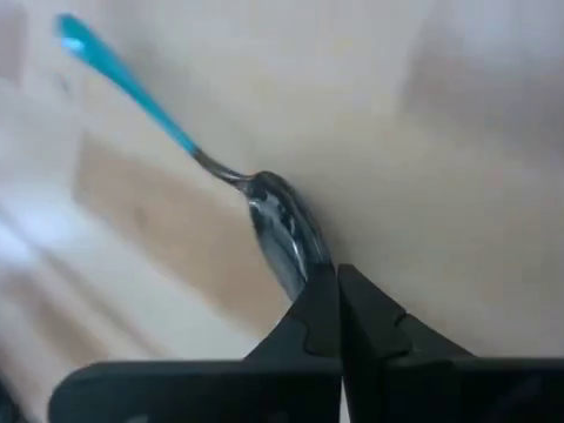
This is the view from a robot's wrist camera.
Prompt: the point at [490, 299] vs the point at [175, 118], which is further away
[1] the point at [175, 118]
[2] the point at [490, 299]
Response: 1

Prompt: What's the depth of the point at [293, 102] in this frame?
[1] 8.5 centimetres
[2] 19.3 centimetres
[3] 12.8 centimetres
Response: 3

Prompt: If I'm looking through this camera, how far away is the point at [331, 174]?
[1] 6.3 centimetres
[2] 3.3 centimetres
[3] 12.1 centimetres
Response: 3

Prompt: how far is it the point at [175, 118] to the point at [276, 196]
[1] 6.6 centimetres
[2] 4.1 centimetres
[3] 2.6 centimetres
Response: 1

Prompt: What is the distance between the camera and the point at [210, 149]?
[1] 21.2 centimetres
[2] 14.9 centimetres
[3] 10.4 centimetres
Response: 2

